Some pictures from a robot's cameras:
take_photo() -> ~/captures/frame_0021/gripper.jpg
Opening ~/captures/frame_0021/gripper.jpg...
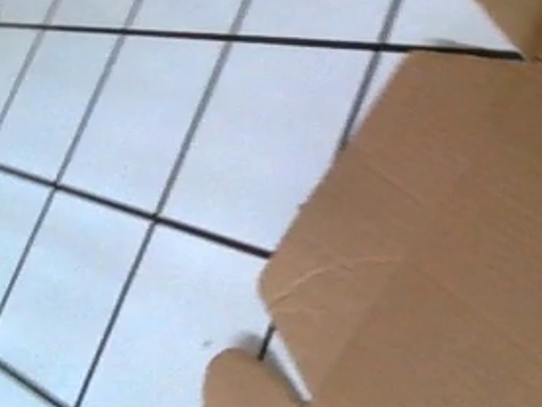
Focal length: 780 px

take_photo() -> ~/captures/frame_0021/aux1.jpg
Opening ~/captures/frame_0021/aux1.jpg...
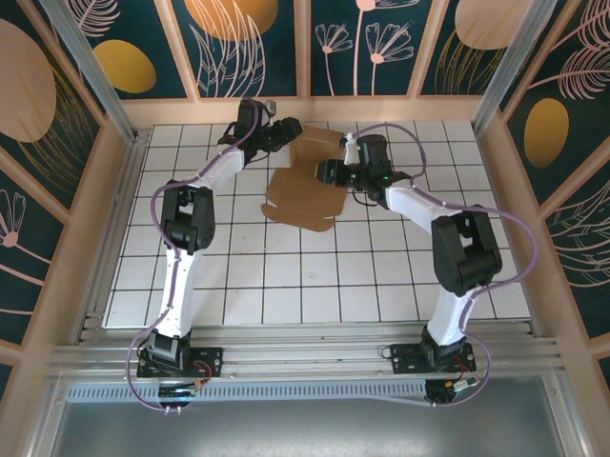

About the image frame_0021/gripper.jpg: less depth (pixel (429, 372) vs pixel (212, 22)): Pixel (429, 372)
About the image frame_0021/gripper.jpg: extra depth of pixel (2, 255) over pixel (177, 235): 9.8 cm
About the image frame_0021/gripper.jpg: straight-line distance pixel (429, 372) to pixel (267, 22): 20.2 cm
